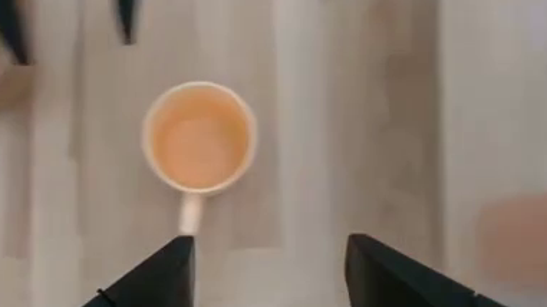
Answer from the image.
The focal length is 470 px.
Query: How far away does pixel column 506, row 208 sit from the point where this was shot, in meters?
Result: 0.30 m.
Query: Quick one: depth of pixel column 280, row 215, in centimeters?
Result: 44 cm.
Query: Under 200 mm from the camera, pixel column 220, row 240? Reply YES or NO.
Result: NO.
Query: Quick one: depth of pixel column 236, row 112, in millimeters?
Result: 375 mm.
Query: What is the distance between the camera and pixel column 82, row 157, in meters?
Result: 0.42 m.
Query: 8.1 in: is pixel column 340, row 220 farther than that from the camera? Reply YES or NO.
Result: YES.
